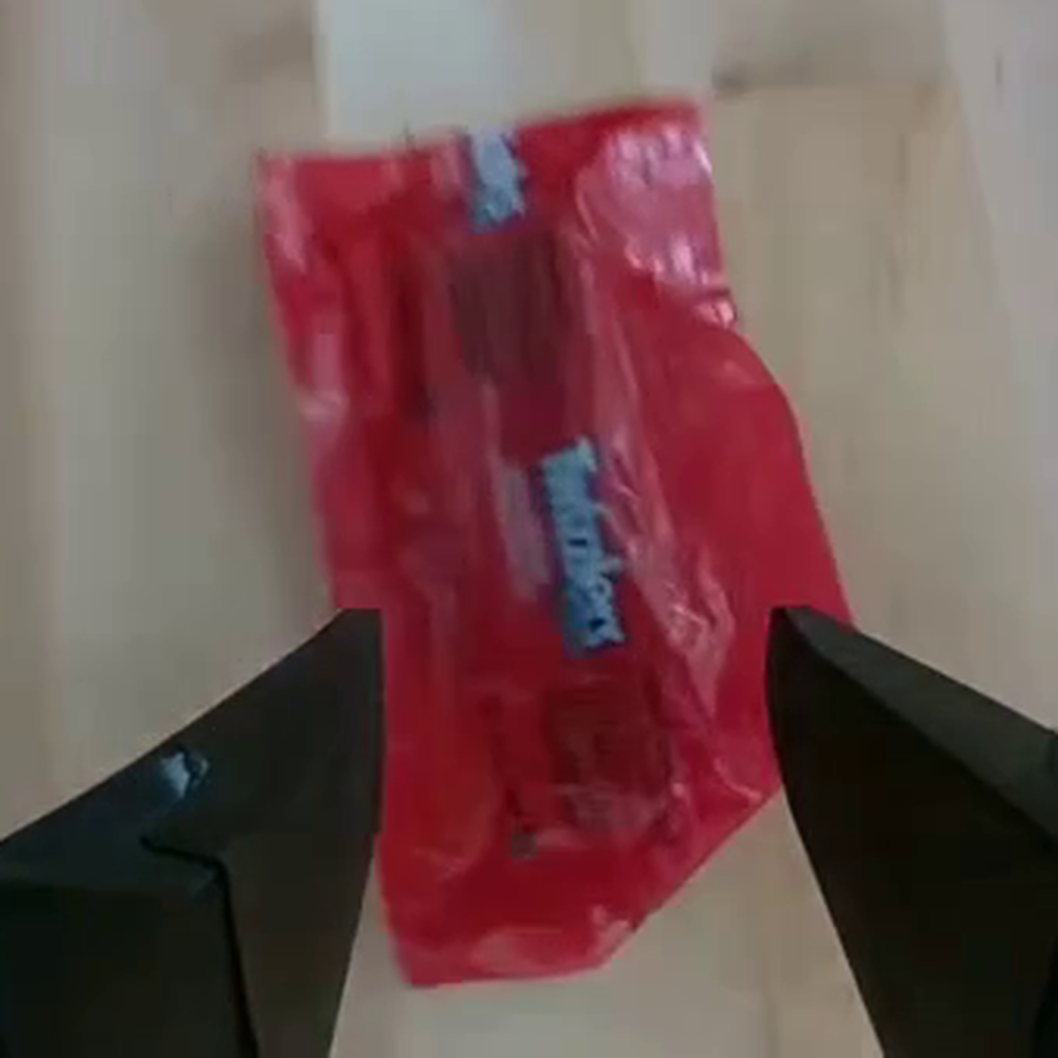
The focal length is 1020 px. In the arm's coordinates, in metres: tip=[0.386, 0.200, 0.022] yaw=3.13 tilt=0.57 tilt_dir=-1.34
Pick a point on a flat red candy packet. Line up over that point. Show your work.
Flat red candy packet: at (544, 529)
Spot straight below the gripper: (613, 667)
Offset right in the image ≈ -0.008 m
Offset up in the image ≈ 0.017 m
Image right, in the arm's axes = (cos(yaw), sin(yaw)) = (cos(3.13), sin(3.13)) = (-1.000, 0.012)
Image up, in the arm's axes = (-sin(yaw), cos(yaw)) = (-0.012, -1.000)
Move = offset right * image right + offset up * image up = -0.008 * (-1.000, 0.012) + 0.017 * (-0.012, -1.000) = (0.008, -0.017) m
Goal = tip + move = (0.386, 0.200) + (0.008, -0.017) = (0.394, 0.183) m
Distance to move = sqrt(0.008^2 + (-0.017)^2) = 0.019 m
Lined up to begin with (within 0.02 m)? 0.019 < 0.02, so yes
